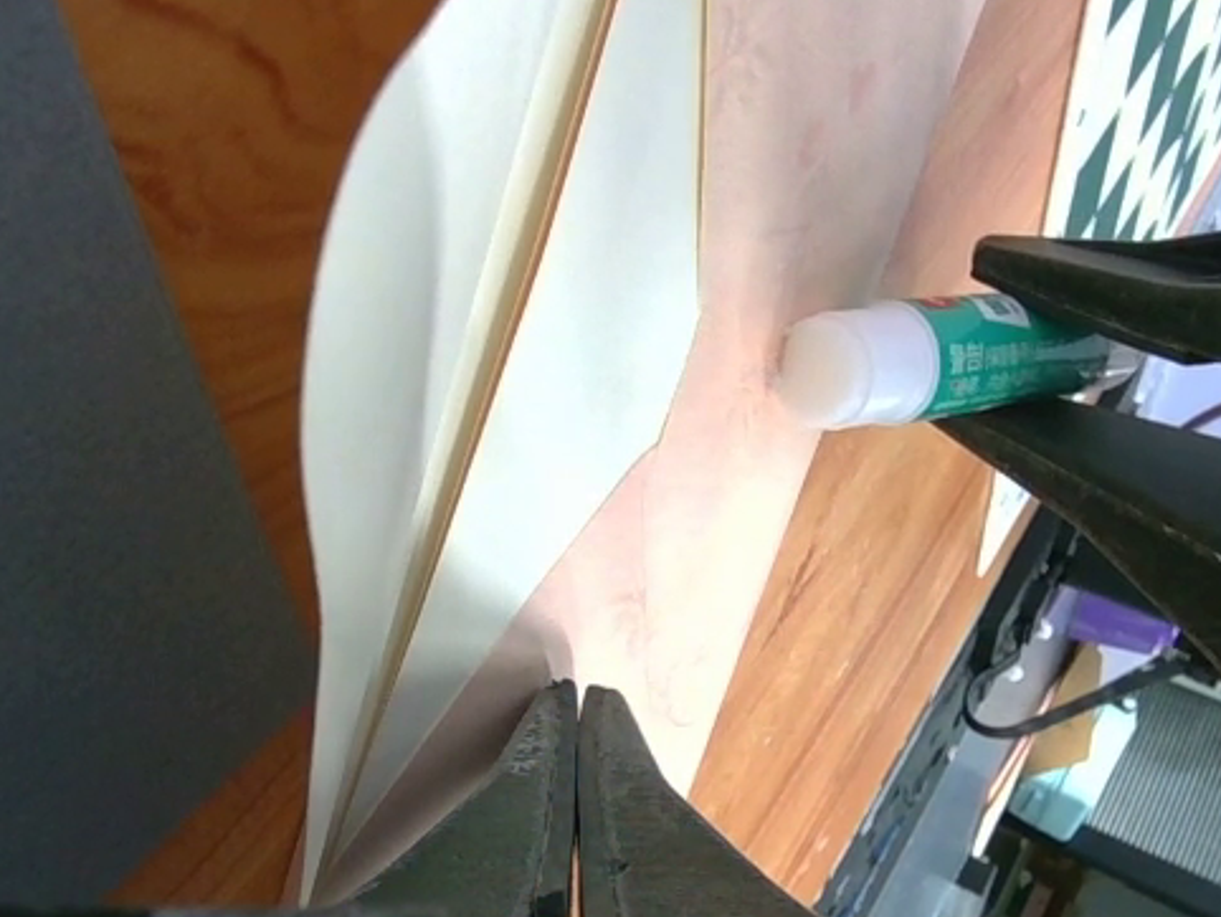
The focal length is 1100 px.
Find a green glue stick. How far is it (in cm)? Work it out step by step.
Location: (910, 360)
Edges: (938, 300), (947, 414)
Apparent size = sqrt((947 - 938)**2 + (414 - 300)**2) = 114 px
True size ~ 1.8 cm
Distance from the camera = focal length * true size / apparent size = 1100 * 1.8 / 114 = 17.4 cm
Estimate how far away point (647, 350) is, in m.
0.135
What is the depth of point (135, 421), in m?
0.078
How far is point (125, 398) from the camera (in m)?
0.076
